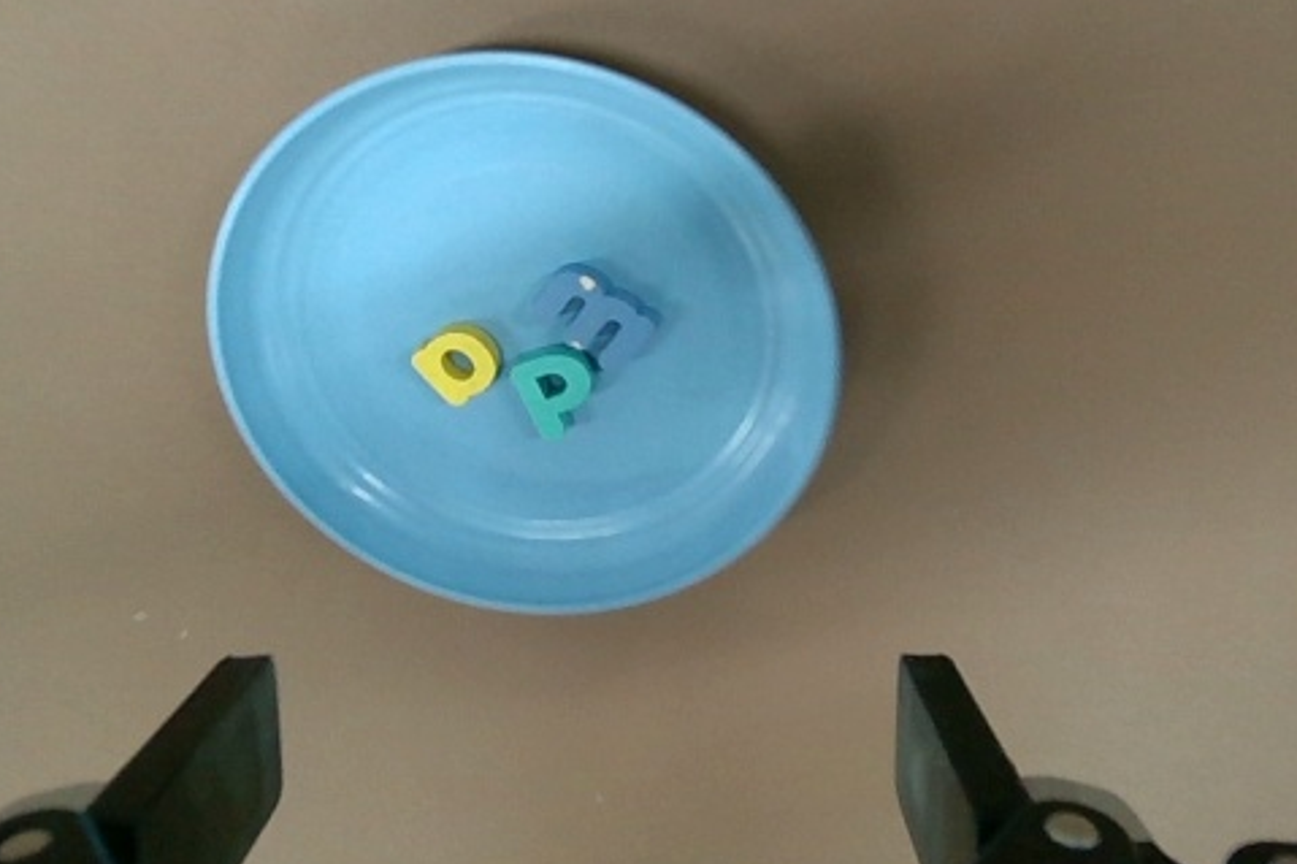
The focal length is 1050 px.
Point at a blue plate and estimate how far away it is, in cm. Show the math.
Location: (412, 209)
Endpoints: (209, 331), (838, 331)
Apparent size = 838 - 209 = 629 px
Physical size ≈ 19.5 cm
Distance = focal length * physical size / apparent size = 1050 * 19.5 / 629 = 32.6 cm
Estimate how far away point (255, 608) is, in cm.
41.1
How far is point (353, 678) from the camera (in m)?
0.423
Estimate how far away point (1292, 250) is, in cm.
32.2
